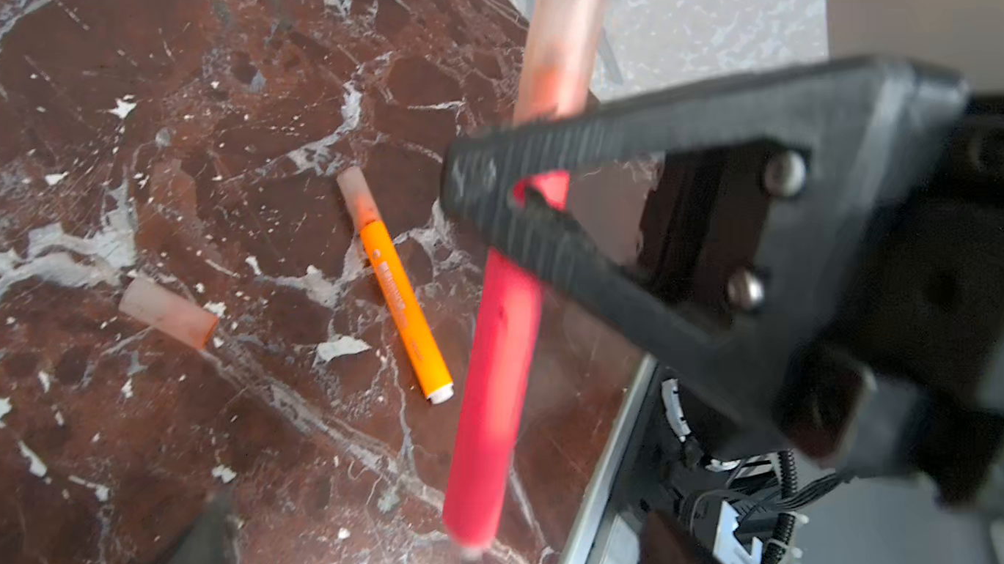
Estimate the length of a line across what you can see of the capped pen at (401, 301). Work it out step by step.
Actual size: about 13.5 cm
Edges: (346, 169), (443, 400)
Apparent size = sqrt((443 - 346)^2 + (400 - 169)^2) = 251 px
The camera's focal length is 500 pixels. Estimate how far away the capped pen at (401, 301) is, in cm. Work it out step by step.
Depth = focal length * actual size / apparent size = 500 * 13.5 / 251 = 26.9 cm
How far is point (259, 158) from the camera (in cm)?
27.8
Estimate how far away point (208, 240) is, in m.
0.24
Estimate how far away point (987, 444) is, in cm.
7.7
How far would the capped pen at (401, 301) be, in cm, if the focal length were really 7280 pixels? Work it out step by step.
Depth = focal length * actual size / apparent size = 7280 * 13.5 / 251 = 391.6 cm
